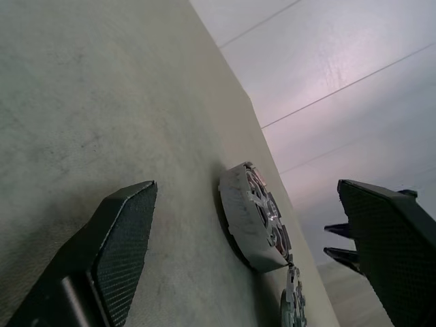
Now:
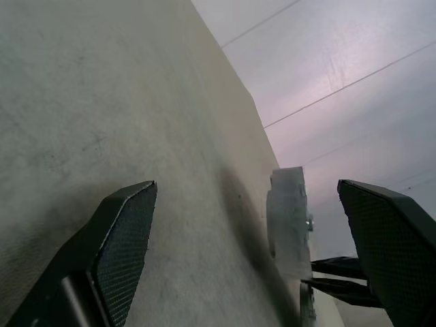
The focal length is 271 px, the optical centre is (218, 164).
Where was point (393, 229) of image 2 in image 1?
on the gripper
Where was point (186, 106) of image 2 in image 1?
[184, 105]
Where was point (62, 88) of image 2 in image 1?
[61, 85]
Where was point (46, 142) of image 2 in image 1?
[46, 138]
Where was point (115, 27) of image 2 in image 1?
[114, 26]
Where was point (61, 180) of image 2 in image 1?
[60, 176]
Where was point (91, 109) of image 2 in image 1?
[90, 106]
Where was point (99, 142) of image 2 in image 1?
[97, 139]
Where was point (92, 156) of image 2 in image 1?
[91, 153]
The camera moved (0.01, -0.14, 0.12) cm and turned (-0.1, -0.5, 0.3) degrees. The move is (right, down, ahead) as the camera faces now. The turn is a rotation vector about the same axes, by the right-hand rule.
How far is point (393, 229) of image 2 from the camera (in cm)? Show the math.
Match in image 1: it moves with the camera, so can't triangulate
Depth ~ 7.0 cm
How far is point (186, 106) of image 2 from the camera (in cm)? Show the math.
Match in image 1: (184, 105)
Lens distortion: small
Without the rotation = (184, 105) rotated by (0.1, 0.5, -0.3) degrees = (186, 105)
Parallax in y = 105 - 106 = -1 px, too small to triangulate
Depth ~ 23.6 cm
